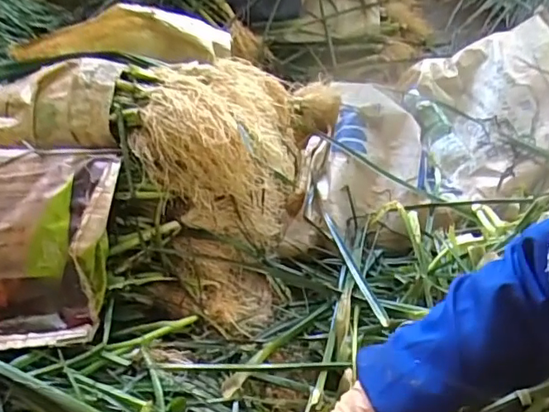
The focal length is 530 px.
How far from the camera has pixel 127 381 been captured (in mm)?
664

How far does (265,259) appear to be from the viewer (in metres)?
0.848

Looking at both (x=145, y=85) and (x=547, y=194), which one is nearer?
(x=145, y=85)

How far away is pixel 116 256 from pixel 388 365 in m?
0.478

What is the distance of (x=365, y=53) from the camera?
140.4cm

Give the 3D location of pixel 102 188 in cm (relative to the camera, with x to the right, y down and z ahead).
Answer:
(-22.0, -2.0, 73.6)

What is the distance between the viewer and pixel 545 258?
0.406 meters

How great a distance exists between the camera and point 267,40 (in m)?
1.349

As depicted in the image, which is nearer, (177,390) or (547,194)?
(177,390)

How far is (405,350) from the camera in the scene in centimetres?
40.8

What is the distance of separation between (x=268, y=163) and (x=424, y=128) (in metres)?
0.372

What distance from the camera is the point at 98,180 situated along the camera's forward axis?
74.4cm

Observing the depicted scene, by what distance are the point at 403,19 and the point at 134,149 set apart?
3.175 ft

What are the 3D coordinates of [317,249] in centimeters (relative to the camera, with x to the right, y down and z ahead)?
(7.5, 7.5, 89.5)

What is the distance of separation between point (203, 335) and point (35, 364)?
207 millimetres

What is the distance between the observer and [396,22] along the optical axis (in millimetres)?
1438

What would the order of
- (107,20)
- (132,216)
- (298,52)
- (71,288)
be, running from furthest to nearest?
(298,52) → (107,20) → (132,216) → (71,288)

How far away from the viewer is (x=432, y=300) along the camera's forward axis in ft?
2.446

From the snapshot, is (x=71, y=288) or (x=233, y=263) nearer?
(x=71, y=288)

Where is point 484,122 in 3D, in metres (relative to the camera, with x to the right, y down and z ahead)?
(0.418, -0.166, 1.030)

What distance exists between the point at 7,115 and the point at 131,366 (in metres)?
0.455

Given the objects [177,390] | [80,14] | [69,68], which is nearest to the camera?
[177,390]

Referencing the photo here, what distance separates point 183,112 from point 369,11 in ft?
2.696
